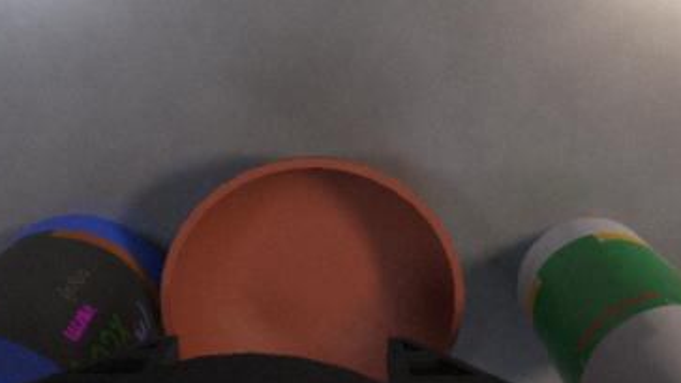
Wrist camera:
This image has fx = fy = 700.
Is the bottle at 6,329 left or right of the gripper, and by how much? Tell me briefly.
7.4 centimetres to the left, roughly.
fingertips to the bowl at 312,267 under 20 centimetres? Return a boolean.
true
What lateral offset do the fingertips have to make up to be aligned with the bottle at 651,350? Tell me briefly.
About 9.4 centimetres to the right, I think.
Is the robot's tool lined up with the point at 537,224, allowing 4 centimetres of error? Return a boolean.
false
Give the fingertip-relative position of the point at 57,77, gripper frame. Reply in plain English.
8.7 centimetres to the left, 3.3 centimetres up and 11.4 centimetres forward in the hand's frame.
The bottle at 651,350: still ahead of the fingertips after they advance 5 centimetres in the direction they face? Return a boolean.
false
